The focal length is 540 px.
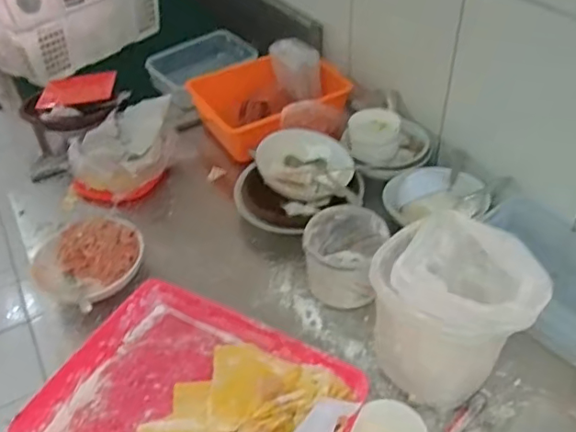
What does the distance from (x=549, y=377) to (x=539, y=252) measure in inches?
8.74

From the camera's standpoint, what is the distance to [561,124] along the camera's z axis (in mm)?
873

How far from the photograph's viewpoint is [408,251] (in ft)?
2.083

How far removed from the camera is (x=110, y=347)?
29.87 inches

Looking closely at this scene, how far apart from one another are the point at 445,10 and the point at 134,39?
0.853m

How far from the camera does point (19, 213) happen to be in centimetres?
102.5

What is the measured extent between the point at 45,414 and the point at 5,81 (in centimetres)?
102.6

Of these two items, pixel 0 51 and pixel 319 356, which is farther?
pixel 0 51

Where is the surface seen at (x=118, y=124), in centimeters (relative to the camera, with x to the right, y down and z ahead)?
(-34.6, -18.7, 110.9)

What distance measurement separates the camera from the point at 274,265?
881mm

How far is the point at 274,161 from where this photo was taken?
97.2 cm

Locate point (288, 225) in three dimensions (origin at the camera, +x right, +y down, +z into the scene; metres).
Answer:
(0.002, 0.016, 0.913)

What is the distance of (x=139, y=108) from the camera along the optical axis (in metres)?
1.119

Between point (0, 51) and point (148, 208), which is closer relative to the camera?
point (148, 208)

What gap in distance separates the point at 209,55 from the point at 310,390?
0.963 m

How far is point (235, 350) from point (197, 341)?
64 millimetres

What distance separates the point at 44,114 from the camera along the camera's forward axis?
3.558 feet

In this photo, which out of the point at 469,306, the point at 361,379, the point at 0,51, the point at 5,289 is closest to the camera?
the point at 469,306

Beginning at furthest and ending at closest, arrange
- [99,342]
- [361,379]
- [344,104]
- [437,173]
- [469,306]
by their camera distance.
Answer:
[344,104], [437,173], [99,342], [361,379], [469,306]

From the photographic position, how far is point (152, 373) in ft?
2.437

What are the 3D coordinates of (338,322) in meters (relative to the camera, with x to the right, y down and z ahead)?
(0.075, 0.157, 0.802)

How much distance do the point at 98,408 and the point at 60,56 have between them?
976mm

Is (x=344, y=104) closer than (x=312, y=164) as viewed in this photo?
No
